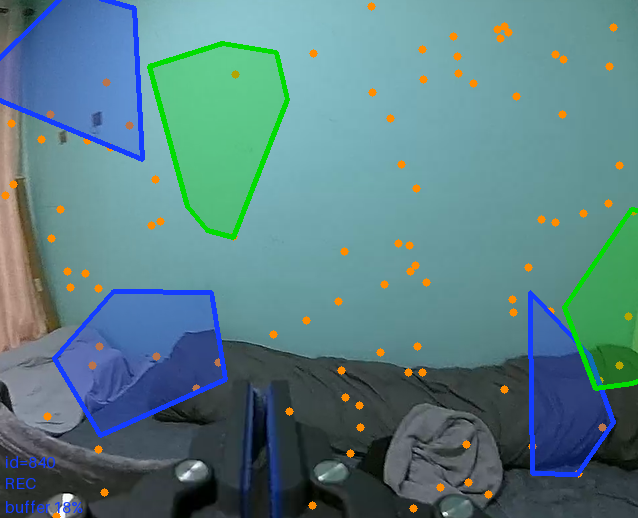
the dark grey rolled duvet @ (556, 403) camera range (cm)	97.3
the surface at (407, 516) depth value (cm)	7.1
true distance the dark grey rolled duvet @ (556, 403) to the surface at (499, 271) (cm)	45.1
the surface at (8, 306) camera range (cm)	158.2
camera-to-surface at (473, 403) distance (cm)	107.5
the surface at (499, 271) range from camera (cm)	122.2
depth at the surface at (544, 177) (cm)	112.6
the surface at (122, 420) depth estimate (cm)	125.7
